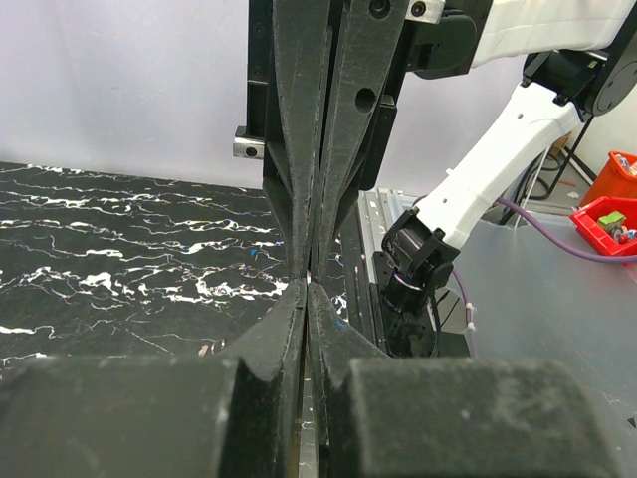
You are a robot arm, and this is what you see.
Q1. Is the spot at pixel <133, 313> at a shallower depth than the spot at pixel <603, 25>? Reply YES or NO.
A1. NO

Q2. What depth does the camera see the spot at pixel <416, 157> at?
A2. 75.3 cm

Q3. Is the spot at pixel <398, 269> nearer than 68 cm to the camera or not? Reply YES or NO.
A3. YES

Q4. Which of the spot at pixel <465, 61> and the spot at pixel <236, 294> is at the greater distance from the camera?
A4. the spot at pixel <236, 294>

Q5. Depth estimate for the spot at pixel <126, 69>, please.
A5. 62.2 cm

